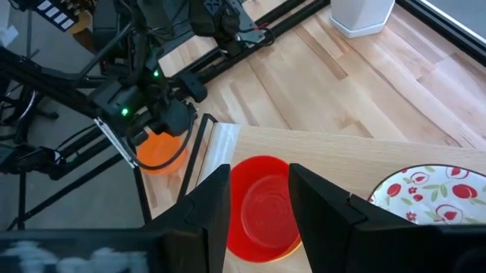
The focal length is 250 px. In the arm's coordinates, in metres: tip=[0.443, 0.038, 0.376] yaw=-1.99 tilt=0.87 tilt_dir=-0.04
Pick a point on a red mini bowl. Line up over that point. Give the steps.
Red mini bowl: at (263, 238)
Going straight down, the gripper lands at: (337, 232)
Gap right in the picture: about -0.078 m
Gap up in the picture: about -0.015 m
Picture right, in the arm's axes = (cos(yaw), sin(yaw)) = (cos(-1.99), sin(-1.99)) = (-0.407, -0.913)
Picture up, in the arm's axes = (-sin(yaw), cos(yaw)) = (0.913, -0.407)
Move = gap right * picture right + gap up * picture up = -0.078 * (-0.407, -0.913) + (-0.015) * (0.913, -0.407) = (0.018, 0.077) m
Goal = tip + move = (0.443, 0.038) + (0.018, 0.077) = (0.461, 0.115) m
Length of the move = sqrt(0.018^2 + 0.077^2) = 0.079 m
Lined up before the move (within 0.02 m)? 0.079 >= 0.02, so no
